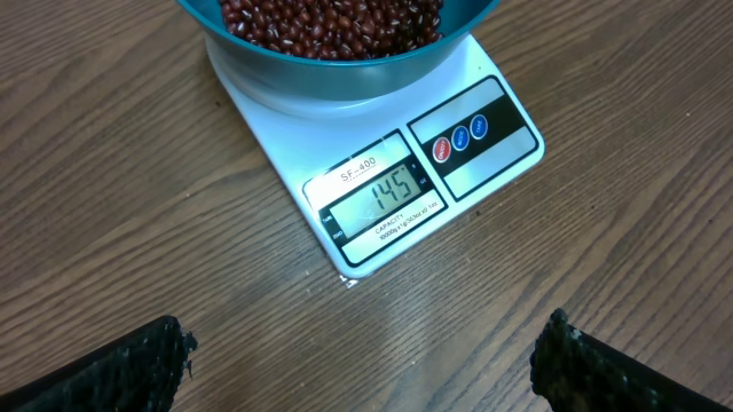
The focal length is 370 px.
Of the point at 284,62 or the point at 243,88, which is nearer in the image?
the point at 284,62

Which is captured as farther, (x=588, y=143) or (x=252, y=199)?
(x=588, y=143)

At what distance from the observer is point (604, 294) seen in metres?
0.231

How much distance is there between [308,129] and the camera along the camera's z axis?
21.9cm

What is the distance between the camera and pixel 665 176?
251 mm

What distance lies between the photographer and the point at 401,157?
22.1 cm

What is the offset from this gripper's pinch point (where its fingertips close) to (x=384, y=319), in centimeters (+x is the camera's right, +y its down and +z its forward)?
(1.0, 3.3, 12.4)

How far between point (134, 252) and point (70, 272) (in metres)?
0.037

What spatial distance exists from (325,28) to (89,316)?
8.14 inches

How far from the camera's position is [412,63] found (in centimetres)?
15.1

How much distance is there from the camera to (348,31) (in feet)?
0.638

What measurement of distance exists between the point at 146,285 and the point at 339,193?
0.408 ft

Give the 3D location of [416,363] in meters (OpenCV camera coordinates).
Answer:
(0.028, 0.090, 0.215)

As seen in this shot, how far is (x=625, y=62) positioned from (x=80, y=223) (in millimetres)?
382

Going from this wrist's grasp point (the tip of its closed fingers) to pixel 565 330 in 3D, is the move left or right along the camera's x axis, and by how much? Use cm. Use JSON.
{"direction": "right", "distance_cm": 4.8}

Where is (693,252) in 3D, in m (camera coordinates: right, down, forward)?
(0.213, 0.030, 0.241)

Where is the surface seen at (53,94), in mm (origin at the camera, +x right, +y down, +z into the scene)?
(-203, -73, 237)

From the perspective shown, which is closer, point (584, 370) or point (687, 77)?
point (584, 370)

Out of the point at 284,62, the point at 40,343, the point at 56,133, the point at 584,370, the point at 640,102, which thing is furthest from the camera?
the point at 640,102

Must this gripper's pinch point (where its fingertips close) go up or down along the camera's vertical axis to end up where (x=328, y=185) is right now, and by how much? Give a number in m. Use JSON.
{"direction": "up", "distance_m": 0.046}

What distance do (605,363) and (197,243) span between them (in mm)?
210

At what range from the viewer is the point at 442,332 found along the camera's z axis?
21.9 cm

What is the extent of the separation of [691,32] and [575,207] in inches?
6.92

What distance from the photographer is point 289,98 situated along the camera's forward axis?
0.202m

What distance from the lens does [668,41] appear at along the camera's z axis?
0.907 ft

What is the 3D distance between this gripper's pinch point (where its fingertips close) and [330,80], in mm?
107

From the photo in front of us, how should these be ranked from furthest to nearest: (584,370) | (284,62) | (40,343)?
(40,343) → (284,62) → (584,370)
